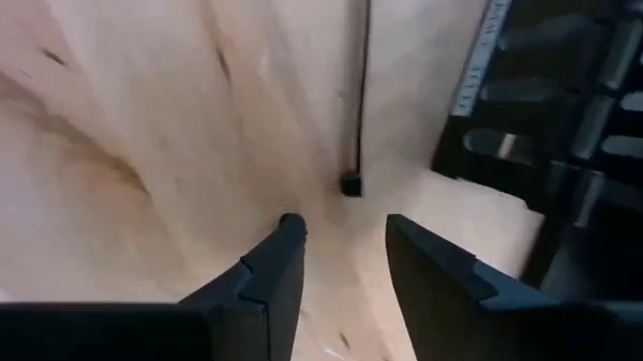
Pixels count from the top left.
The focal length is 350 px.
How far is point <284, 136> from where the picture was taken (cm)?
9.6
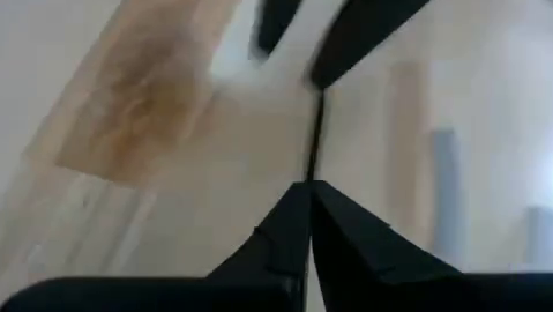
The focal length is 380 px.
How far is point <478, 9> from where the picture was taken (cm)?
17.6
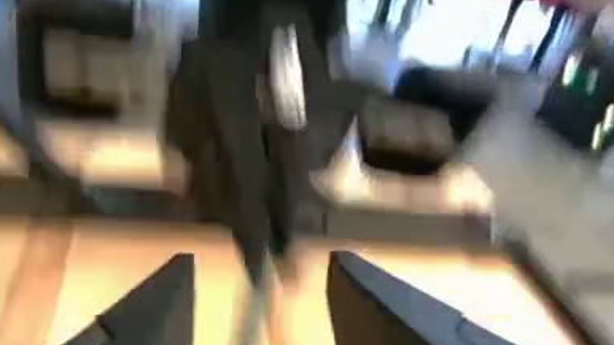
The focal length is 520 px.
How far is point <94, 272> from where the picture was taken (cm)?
45.1
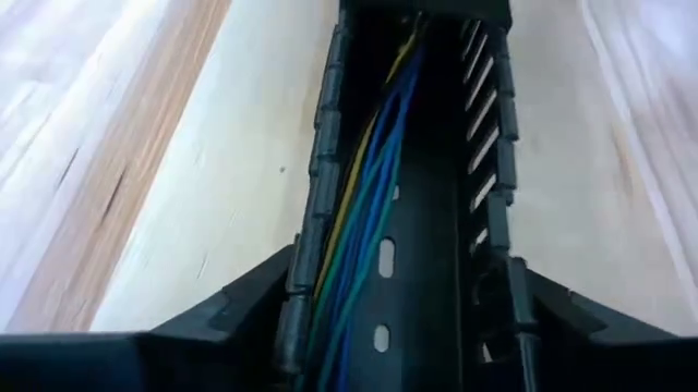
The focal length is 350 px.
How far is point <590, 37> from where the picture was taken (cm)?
13.2
